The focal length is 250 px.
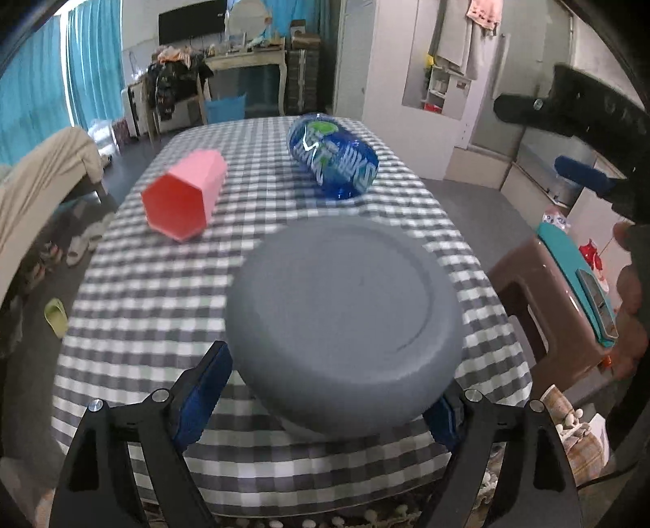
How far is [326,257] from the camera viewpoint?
7.9cm

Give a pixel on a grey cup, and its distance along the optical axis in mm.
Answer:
(345, 325), 66 mm

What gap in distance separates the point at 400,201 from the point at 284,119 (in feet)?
1.10

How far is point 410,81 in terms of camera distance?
2.967 feet

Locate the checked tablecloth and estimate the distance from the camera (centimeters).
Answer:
[163, 293], 17.2 centimeters

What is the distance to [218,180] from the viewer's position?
21.6cm

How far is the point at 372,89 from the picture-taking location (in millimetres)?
949

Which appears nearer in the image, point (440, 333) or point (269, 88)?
point (440, 333)

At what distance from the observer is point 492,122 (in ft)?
3.55

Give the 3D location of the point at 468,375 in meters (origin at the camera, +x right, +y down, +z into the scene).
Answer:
(0.106, 0.068, 0.142)

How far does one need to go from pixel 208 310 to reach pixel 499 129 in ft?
6.25

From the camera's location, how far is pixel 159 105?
1.11 meters

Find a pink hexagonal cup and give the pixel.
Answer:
(185, 193)

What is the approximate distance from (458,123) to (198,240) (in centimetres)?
153.9

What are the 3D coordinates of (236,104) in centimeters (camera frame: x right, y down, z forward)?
(-62.1, -133.6, 152.2)

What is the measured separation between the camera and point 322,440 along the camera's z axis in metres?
0.12

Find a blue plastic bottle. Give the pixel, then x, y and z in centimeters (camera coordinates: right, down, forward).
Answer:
(333, 161), at (1.6, -10.6, 21.1)

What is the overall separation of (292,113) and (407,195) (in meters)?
2.28

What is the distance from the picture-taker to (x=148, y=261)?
0.626 feet

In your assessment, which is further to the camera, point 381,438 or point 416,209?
point 416,209

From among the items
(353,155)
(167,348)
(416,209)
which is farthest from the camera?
(416,209)
